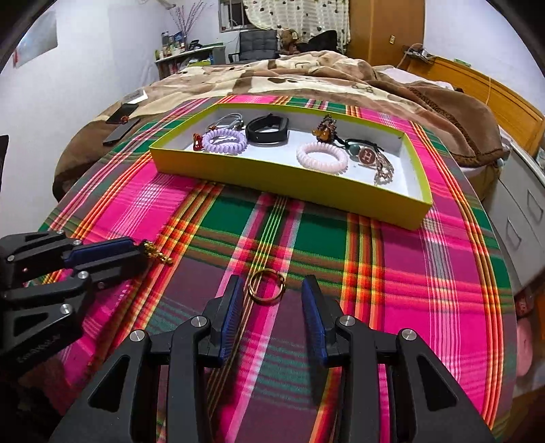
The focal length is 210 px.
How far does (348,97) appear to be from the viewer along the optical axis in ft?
1.890

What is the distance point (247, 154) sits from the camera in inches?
8.87

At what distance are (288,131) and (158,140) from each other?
0.550 feet

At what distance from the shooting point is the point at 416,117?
50.6 centimetres

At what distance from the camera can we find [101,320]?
0.105 metres

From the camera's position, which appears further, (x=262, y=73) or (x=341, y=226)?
(x=262, y=73)

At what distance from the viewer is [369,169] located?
205mm

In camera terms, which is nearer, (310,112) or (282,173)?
(282,173)

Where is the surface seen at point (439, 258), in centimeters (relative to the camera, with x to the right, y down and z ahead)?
(14.2, 2.6, 13.4)

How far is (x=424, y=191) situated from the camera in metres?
0.145

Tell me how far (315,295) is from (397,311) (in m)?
0.066

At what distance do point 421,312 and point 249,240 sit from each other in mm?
137

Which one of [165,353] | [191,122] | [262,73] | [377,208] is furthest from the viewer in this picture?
[262,73]

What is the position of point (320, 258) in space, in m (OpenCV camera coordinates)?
(0.034, 0.021, 0.141)

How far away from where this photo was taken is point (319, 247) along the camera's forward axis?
146 millimetres

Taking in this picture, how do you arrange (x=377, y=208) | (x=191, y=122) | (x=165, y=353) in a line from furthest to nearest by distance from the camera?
(x=191, y=122), (x=377, y=208), (x=165, y=353)

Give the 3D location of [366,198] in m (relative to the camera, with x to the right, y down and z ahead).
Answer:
(0.073, -0.023, 0.148)

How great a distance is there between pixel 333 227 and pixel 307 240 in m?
0.025

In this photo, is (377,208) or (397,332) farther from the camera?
(377,208)

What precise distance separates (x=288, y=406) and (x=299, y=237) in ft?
0.373

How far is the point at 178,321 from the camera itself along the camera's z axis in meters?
0.112

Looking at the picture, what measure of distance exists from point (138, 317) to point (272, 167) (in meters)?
0.148

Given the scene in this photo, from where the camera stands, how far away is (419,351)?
0.053 meters
